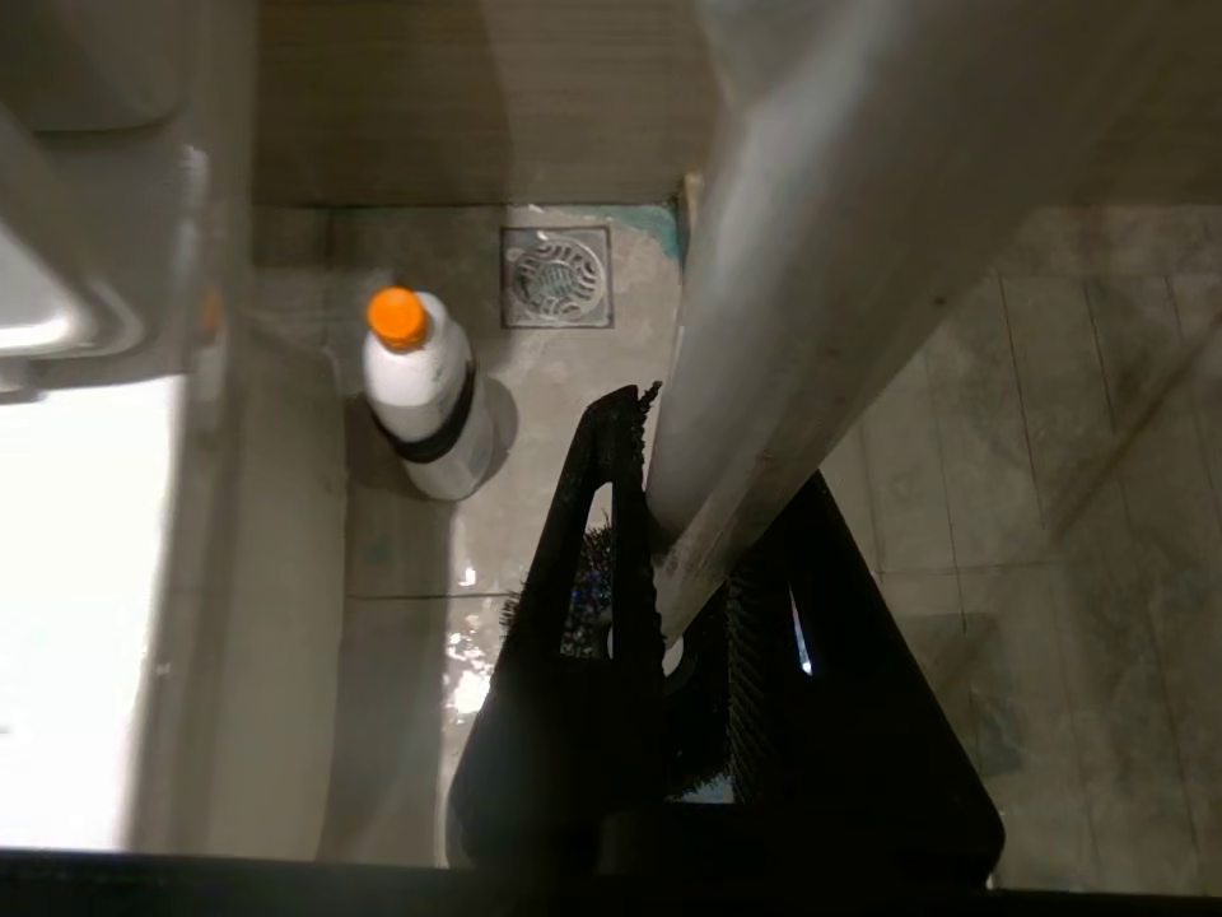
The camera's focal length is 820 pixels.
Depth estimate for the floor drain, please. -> Roughly 77.3 centimetres.
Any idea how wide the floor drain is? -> Roughly 10.1 centimetres.
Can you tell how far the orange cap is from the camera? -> Roughly 45.8 centimetres.
